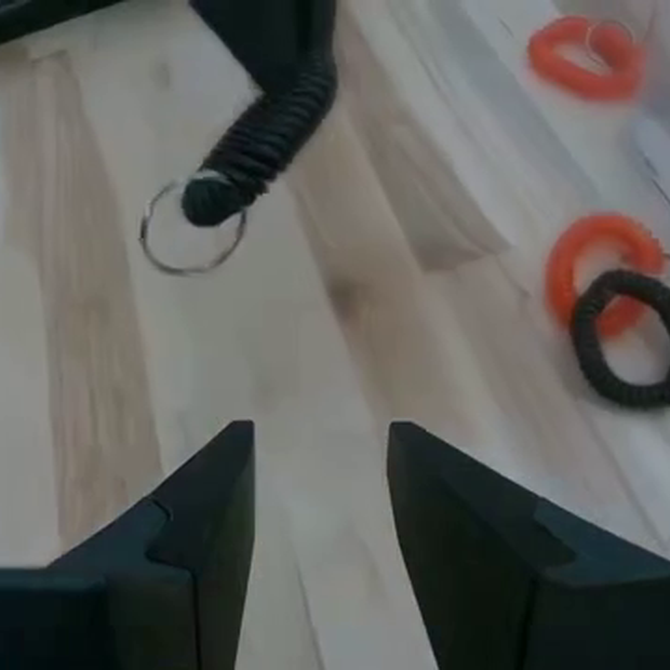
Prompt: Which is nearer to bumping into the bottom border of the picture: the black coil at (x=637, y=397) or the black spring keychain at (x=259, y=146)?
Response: the black coil

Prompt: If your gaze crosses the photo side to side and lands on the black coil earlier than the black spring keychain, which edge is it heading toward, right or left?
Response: left

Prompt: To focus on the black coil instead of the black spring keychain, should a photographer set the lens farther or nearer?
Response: farther

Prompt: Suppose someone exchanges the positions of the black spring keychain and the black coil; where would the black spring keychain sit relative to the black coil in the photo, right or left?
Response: right

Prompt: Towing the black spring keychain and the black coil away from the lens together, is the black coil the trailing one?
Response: no

